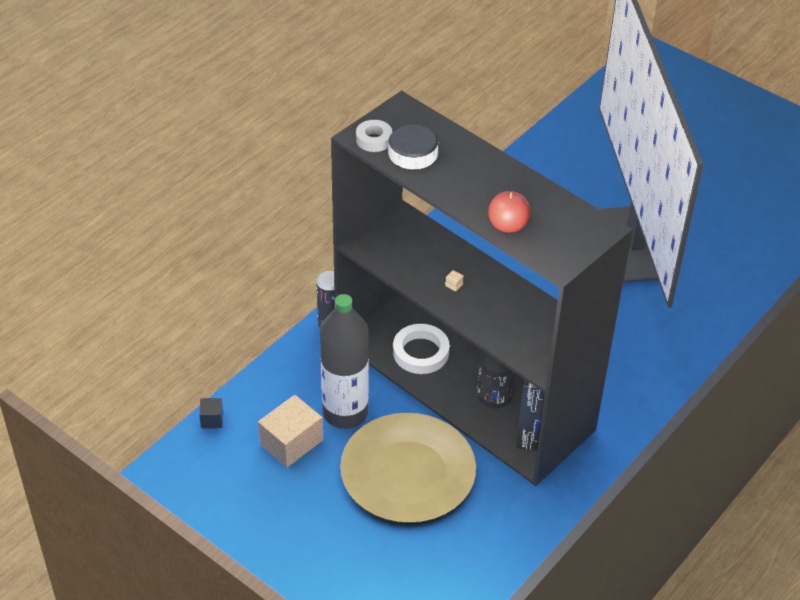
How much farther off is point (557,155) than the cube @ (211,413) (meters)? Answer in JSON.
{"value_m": 0.58}
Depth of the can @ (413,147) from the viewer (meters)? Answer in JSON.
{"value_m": 2.52}
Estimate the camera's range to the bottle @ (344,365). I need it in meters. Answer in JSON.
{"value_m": 2.69}
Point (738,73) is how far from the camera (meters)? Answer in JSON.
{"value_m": 4.56}
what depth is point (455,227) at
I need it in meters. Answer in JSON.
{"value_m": 3.20}
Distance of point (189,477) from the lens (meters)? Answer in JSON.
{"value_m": 2.74}
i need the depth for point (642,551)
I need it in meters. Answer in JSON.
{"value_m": 2.97}
